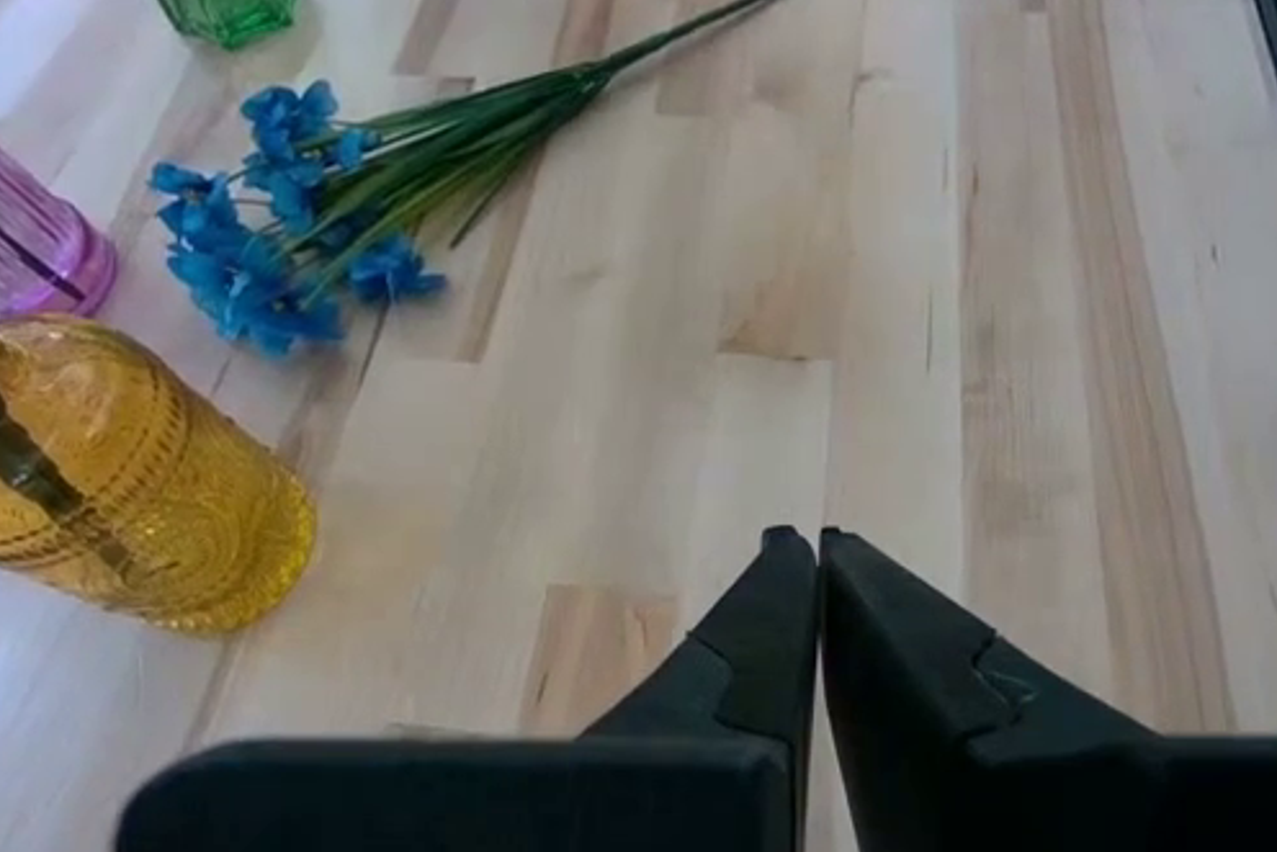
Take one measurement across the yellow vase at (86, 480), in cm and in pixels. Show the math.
True size ≈ 6.6 cm
Endpoints: (51, 582), (136, 342)
Size in the image = √((136 - 51)² + (582 - 342)²) = 255 px
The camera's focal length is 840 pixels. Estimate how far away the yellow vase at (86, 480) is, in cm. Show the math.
Depth = focal length · true size / size in the image = 840 · 6.6 / 255 = 21.7 cm
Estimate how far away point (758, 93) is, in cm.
37.5
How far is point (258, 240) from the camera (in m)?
0.312
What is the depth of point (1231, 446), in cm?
28.3
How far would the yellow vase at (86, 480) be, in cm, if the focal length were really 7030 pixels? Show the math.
Depth = focal length · true size / size in the image = 7030 · 6.6 / 255 = 182.0 cm
